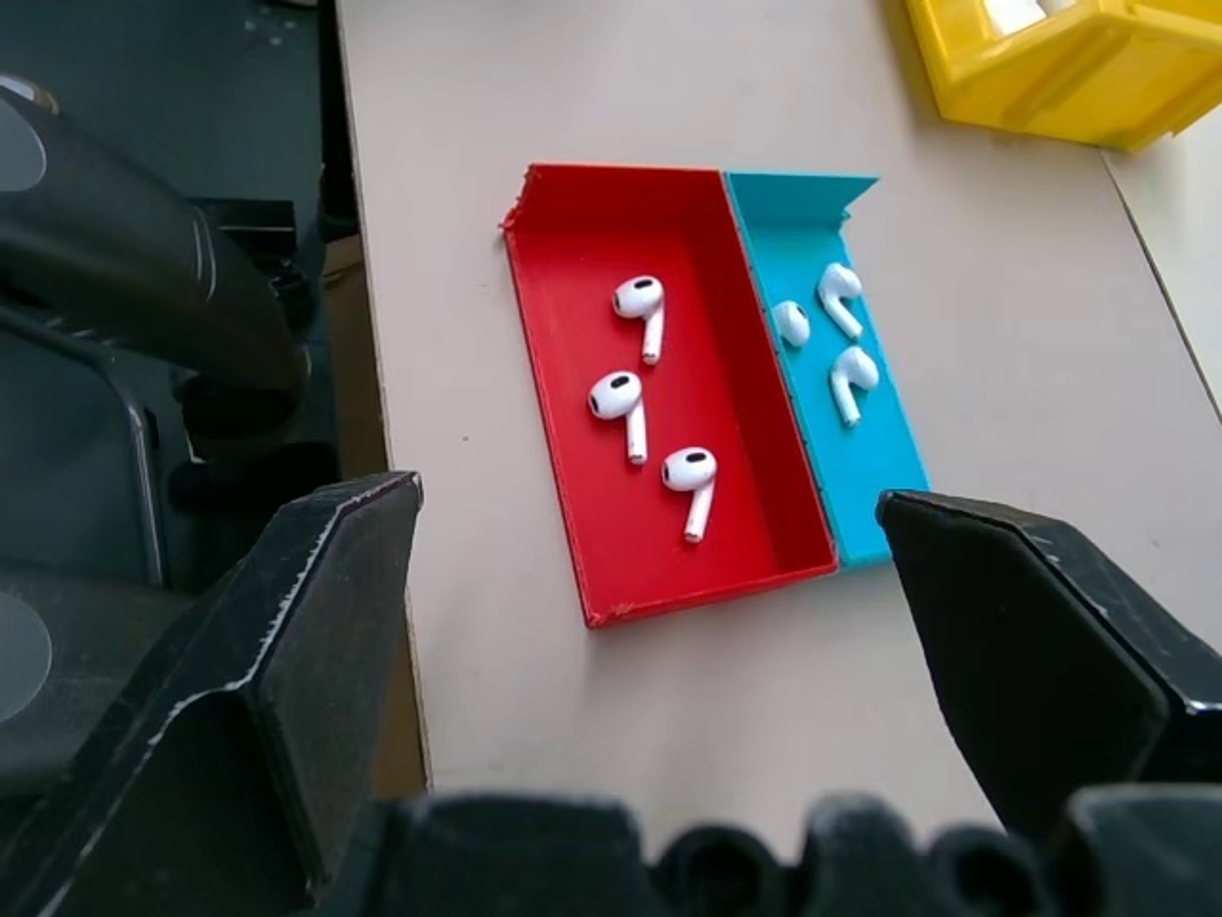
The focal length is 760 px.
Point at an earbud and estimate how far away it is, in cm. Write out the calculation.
Pixel: (690, 469)
Endpoints: (690, 447), (690, 541)
Apparent size = 541 - 447 = 94 px
Actual size ≈ 3.1 cm
Depth = focal length × actual size / apparent size = 760 × 3.1 / 94 = 25.1 cm
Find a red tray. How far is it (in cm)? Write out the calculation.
Pixel: (587, 228)
Endpoints: (541, 401), (772, 350)
Apparent size = √((772 - 541)² + (401 - 350)²) = 237 px
Actual size ≈ 7.9 cm
Depth = focal length × actual size / apparent size = 760 × 7.9 / 237 = 25.3 cm
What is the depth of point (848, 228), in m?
0.323
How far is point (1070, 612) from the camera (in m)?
0.066
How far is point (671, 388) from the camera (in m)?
0.265
